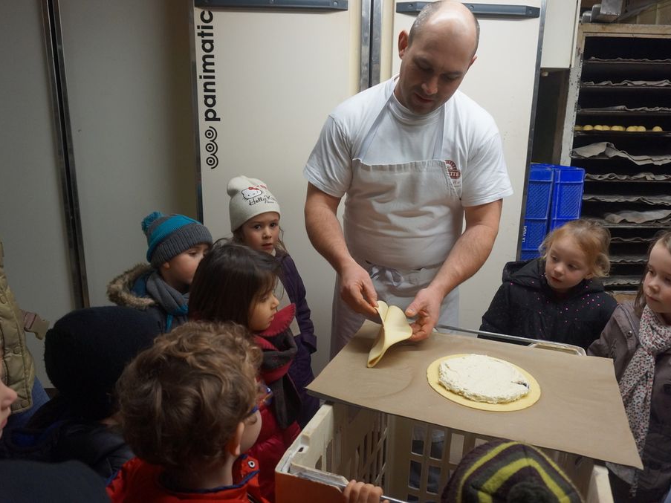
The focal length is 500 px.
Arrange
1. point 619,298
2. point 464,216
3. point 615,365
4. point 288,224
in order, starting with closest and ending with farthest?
point 615,365 < point 464,216 < point 288,224 < point 619,298

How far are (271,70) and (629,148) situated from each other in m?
1.97

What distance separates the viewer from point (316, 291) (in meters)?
2.14

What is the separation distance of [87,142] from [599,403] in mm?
2171

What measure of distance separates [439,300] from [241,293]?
0.49 metres

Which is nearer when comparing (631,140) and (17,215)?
(17,215)

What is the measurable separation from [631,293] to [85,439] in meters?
2.64

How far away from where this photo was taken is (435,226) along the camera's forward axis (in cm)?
146

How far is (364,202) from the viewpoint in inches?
58.0

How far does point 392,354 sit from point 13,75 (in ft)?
6.43

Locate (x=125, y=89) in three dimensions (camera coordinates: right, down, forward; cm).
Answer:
(-92, -71, 216)

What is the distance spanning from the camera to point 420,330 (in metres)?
1.17

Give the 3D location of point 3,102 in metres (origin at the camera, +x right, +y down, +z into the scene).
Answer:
(-1.39, -0.62, 2.06)

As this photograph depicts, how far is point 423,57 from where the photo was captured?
3.99 feet

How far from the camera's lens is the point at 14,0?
1.95m

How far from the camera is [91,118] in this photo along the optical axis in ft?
7.11

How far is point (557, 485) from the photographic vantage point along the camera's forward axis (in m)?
0.51

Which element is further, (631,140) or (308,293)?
(631,140)

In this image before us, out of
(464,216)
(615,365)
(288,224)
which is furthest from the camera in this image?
(288,224)

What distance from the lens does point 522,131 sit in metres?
1.99

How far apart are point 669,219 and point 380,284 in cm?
192

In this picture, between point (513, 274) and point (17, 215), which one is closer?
point (513, 274)

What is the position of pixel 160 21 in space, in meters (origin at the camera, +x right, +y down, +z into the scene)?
(-0.75, -0.98, 2.10)
